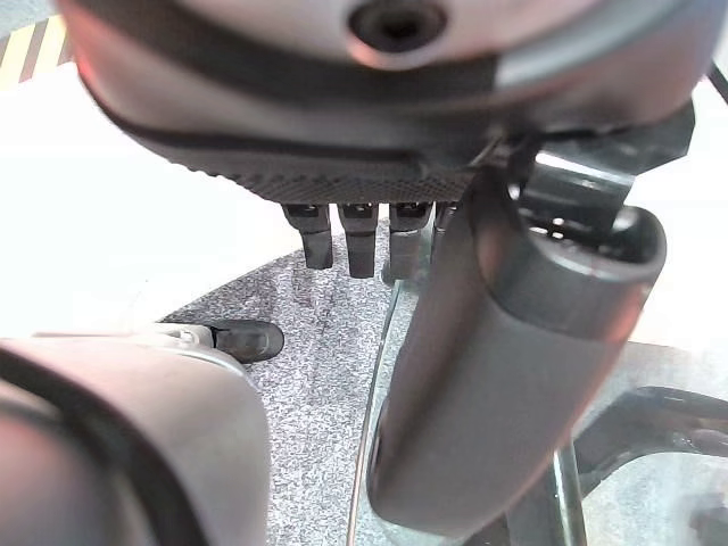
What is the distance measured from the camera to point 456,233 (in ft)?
0.230

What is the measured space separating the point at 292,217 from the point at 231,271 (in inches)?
19.29

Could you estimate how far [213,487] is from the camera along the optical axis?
131mm

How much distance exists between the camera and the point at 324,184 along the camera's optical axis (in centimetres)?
7.7

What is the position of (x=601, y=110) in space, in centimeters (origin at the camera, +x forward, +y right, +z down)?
(5.2, 3.3, -2.7)

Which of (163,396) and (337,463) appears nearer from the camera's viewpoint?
(163,396)

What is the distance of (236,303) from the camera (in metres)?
0.564

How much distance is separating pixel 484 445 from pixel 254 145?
0.076 meters

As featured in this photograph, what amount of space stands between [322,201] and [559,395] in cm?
7.0

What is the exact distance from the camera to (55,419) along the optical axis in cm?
10.3

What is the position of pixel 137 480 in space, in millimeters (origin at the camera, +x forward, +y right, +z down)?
(108, -77, 60)

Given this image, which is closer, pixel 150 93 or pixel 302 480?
pixel 150 93

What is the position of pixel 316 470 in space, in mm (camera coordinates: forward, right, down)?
(589, -112, 307)

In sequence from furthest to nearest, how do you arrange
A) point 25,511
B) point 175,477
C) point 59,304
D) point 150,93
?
point 59,304
point 175,477
point 25,511
point 150,93

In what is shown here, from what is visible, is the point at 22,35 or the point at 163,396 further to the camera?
the point at 22,35

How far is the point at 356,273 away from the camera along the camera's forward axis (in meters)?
0.204

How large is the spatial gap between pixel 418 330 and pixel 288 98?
0.177ft

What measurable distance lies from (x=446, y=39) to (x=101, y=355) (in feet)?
0.543

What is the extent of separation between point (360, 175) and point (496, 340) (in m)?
0.042

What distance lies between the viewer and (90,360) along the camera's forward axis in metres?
0.131

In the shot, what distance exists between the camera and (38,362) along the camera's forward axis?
116 mm

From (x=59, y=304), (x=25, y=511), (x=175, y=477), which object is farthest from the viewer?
(x=59, y=304)

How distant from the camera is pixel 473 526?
0.297 ft
